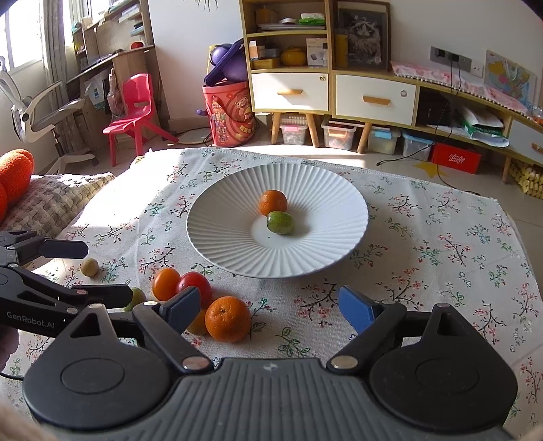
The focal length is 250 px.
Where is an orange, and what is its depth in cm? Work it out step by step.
Location: (227, 323)
Endpoints: (204, 319), (251, 319)
Apparent span = 251 − 204 = 47 px
Physical span ≈ 4.1 cm
Depth = focal length × physical span / apparent span = 250 × 4.1 / 47 = 21.8 cm
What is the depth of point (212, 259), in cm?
23.9
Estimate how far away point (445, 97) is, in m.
0.857
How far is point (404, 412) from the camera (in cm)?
3.6
